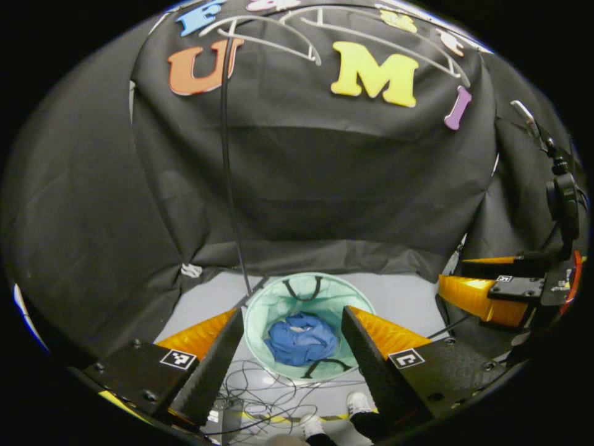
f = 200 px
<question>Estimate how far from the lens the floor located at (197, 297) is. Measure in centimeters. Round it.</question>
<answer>about 93 centimetres</answer>
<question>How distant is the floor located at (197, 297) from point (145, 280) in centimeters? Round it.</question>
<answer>about 32 centimetres</answer>
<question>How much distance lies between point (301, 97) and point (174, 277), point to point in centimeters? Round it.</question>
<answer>about 111 centimetres</answer>
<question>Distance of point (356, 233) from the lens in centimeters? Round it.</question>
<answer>about 91 centimetres</answer>
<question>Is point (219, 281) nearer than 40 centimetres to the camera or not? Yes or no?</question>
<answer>no</answer>
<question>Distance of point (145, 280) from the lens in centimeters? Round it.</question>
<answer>about 72 centimetres</answer>
